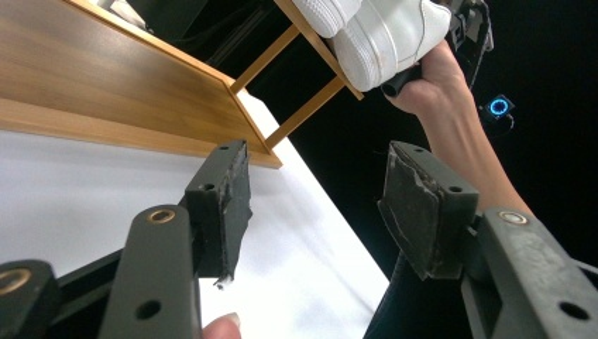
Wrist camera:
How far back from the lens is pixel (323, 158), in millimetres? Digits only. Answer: 1349
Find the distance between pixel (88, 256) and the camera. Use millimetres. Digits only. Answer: 188
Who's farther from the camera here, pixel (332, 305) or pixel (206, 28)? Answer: pixel (206, 28)
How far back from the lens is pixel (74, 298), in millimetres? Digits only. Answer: 64
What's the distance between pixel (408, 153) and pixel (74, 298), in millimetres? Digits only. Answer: 93
